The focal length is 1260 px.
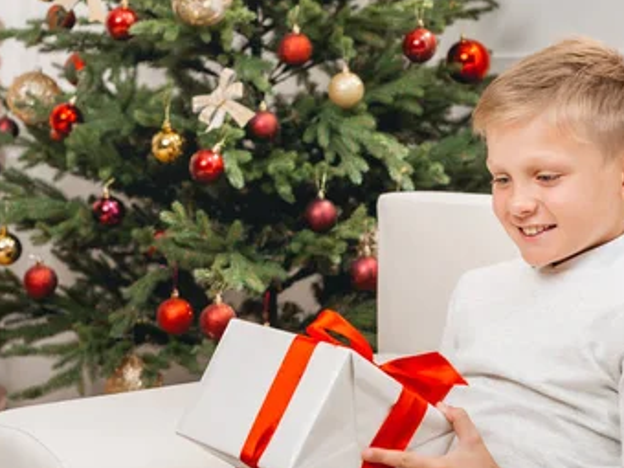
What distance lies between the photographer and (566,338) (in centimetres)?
140

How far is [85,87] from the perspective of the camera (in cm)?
258

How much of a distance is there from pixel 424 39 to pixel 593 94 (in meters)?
1.09

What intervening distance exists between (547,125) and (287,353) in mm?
403

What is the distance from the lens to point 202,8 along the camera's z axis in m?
2.32

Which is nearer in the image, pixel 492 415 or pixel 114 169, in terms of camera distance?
pixel 492 415

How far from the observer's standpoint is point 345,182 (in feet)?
8.63

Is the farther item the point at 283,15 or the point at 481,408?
the point at 283,15

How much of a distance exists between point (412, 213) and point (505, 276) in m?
0.40

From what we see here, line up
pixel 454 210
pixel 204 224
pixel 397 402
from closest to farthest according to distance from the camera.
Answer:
pixel 397 402 < pixel 454 210 < pixel 204 224

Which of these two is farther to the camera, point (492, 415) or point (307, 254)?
point (307, 254)

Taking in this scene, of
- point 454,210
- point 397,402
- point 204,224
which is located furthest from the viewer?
point 204,224

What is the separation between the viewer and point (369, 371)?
1232 millimetres

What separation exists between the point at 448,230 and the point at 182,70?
1031 millimetres

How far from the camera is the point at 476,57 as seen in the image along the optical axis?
2618 mm

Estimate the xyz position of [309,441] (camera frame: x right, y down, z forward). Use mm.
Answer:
(-3, 196, 1189)

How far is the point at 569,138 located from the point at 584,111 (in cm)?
4

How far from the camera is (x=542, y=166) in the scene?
4.61ft

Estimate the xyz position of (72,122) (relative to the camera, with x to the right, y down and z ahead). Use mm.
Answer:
(-476, -222, 2516)

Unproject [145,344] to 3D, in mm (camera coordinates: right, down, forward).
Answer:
(-352, 233, 2664)

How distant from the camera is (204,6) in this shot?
2.32m

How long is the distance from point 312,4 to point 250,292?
1.97ft

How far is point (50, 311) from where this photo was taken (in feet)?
9.07
